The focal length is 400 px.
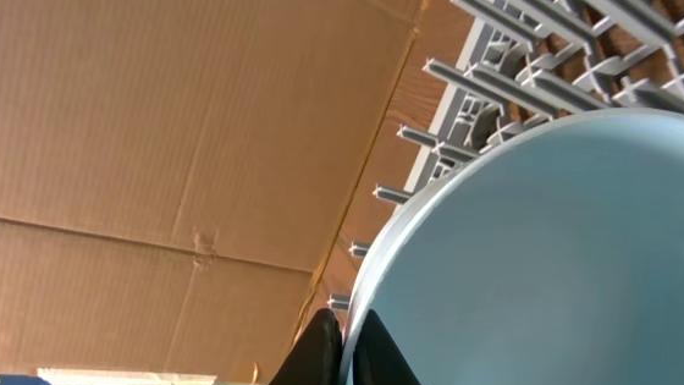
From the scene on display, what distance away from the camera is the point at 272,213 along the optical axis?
0.56 m

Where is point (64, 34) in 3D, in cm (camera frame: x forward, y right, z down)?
(40.7, -28.9, -16.4)

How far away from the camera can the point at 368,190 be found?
543 mm

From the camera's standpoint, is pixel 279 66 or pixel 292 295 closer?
pixel 279 66

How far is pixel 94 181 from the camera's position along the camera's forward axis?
1.529ft

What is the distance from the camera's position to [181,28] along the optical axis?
44.0 centimetres

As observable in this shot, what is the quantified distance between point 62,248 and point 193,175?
0.18 m

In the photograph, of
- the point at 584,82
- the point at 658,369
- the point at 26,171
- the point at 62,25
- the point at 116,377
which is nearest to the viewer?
the point at 658,369

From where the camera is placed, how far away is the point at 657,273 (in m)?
0.12

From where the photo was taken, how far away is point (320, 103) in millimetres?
521

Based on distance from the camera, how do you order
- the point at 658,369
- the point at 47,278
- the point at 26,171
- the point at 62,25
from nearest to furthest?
1. the point at 658,369
2. the point at 62,25
3. the point at 26,171
4. the point at 47,278

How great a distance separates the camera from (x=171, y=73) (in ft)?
1.49

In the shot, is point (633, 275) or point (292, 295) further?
point (292, 295)

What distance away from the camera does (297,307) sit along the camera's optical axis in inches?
24.64

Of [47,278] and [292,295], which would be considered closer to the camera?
[47,278]

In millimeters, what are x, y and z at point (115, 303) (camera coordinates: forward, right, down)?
(527, -304, 149)

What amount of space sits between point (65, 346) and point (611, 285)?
632 millimetres

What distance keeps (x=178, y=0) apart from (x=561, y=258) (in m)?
0.46

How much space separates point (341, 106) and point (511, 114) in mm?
254

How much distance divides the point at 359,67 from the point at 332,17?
0.07 m

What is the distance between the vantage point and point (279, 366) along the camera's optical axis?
67mm

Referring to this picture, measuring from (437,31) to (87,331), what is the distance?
59.9 cm

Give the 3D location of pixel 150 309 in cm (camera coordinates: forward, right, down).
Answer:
(54.7, -26.6, 16.3)
